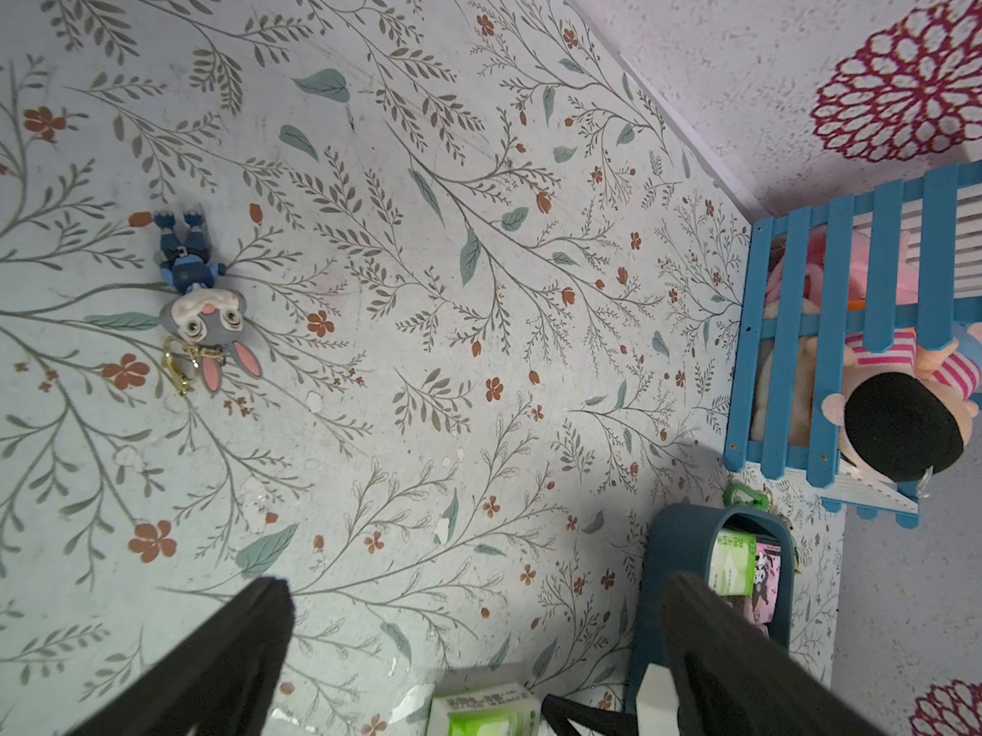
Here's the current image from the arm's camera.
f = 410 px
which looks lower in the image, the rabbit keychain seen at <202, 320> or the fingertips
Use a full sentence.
In the image, the fingertips appear lower than the rabbit keychain seen at <202, 320>.
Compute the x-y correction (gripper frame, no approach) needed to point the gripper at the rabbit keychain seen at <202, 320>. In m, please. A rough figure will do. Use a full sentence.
In the gripper's own frame, pointing the fingers straight at the rabbit keychain seen at <202, 320> calls for a shift of 0.13 m to the left and 0.02 m up.
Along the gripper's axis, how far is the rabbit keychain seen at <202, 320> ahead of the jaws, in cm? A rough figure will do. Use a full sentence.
The forward offset of the rabbit keychain seen at <202, 320> from the gripper's fingertips along the gripper's pointing direction is 11 cm.
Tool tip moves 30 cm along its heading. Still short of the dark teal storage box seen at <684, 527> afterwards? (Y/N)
N
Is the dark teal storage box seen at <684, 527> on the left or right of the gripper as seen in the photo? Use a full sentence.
In this image, the dark teal storage box seen at <684, 527> sits on the gripper's right.
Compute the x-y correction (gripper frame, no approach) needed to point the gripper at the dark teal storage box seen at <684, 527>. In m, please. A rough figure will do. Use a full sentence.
The in-plane displacement from the gripper axis to the dark teal storage box seen at <684, 527> amounts to 0.18 m to the right and 0.20 m down.
